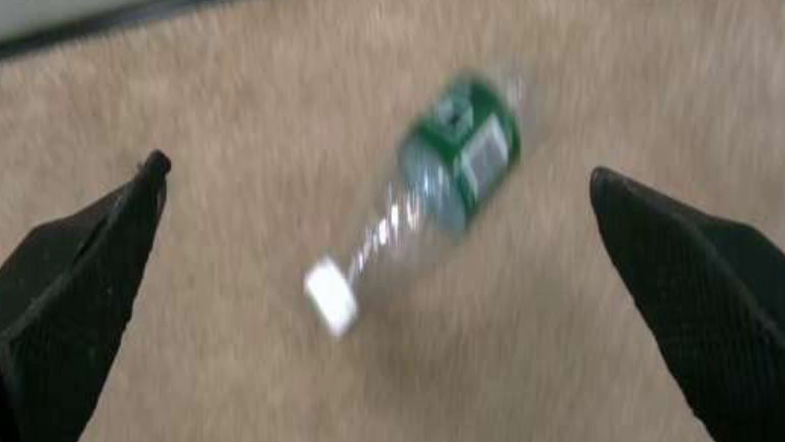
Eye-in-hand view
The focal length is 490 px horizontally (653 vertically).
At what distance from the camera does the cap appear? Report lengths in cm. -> 28.0 centimetres
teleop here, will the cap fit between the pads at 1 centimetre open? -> Nope
